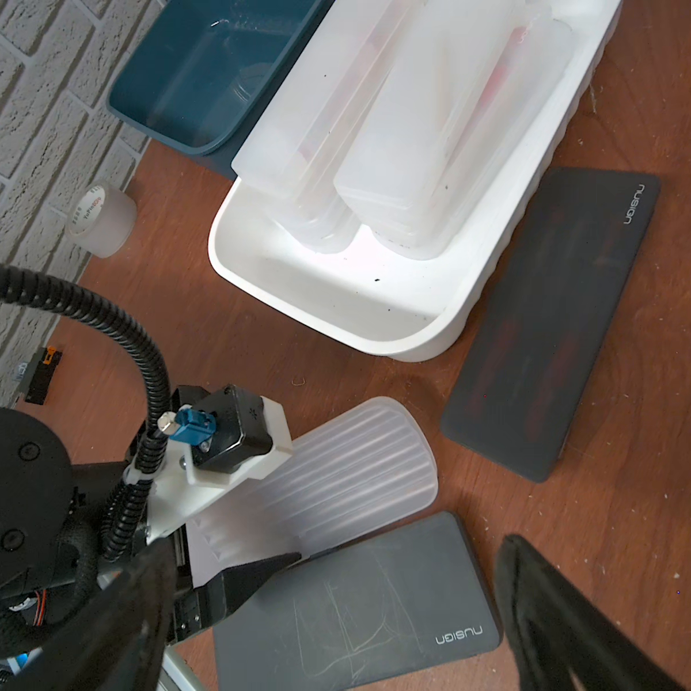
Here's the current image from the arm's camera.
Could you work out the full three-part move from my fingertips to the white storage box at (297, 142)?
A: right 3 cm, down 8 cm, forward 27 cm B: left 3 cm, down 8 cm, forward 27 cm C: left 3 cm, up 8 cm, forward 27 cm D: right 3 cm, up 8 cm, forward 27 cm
C
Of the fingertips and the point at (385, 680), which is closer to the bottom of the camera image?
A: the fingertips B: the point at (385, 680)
B
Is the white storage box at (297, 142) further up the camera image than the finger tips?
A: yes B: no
A
